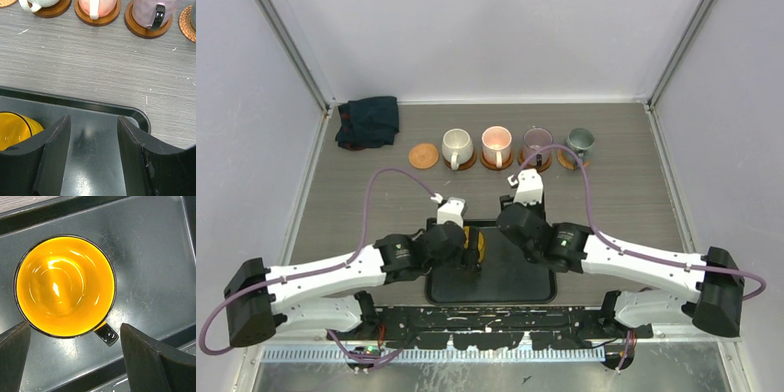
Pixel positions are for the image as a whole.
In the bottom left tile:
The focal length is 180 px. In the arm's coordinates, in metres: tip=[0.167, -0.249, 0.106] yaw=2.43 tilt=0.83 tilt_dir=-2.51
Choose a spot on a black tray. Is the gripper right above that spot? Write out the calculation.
Black tray: at (151, 263)
Spot straight below the gripper: (62, 316)
Error right in the image ≈ 0.134 m
Error up in the image ≈ 0.070 m
Image right, in the arm's axes = (cos(yaw), sin(yaw)) = (cos(2.43), sin(2.43)) = (-0.757, 0.653)
Image up, in the arm's axes = (-sin(yaw), cos(yaw)) = (-0.653, -0.757)
Move = error right · image right + error up · image up = 0.134 · (-0.757, 0.653) + 0.070 · (-0.653, -0.757) = (-0.147, 0.035) m
Goal = tip + move = (0.167, -0.249) + (-0.147, 0.035) = (0.020, -0.214) m
Distance to move = √((-0.147)² + 0.035²) = 0.151 m
Lined up (within 0.02 m)? 0.151 ≥ 0.02, so no
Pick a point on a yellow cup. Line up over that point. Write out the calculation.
Yellow cup: at (65, 286)
Spot straight below the gripper: (62, 316)
Error right in the image ≈ 0.003 m
Error up in the image ≈ 0.035 m
Image right, in the arm's axes = (cos(yaw), sin(yaw)) = (cos(2.43), sin(2.43)) = (-0.757, 0.653)
Image up, in the arm's axes = (-sin(yaw), cos(yaw)) = (-0.653, -0.757)
Move = error right · image right + error up · image up = 0.003 · (-0.757, 0.653) + 0.035 · (-0.653, -0.757) = (-0.025, -0.025) m
Goal = tip + move = (0.167, -0.249) + (-0.025, -0.025) = (0.142, -0.274) m
Distance to move = √((-0.025)² + (-0.025)²) = 0.035 m
Lined up before the move (within 0.02 m)? 0.035 ≥ 0.02, so no
